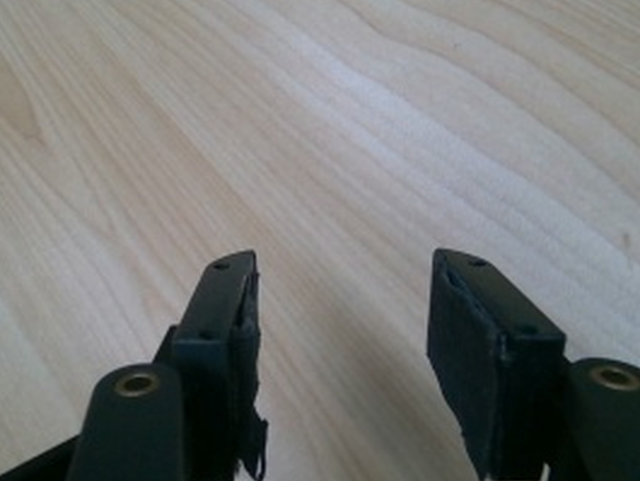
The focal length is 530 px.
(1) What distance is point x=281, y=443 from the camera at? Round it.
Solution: Approx. 5 inches.
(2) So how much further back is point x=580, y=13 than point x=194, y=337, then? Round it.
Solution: Approx. 4 inches.
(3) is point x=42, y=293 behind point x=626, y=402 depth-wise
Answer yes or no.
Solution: Yes.
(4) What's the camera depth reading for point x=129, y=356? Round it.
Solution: Approx. 6 inches.
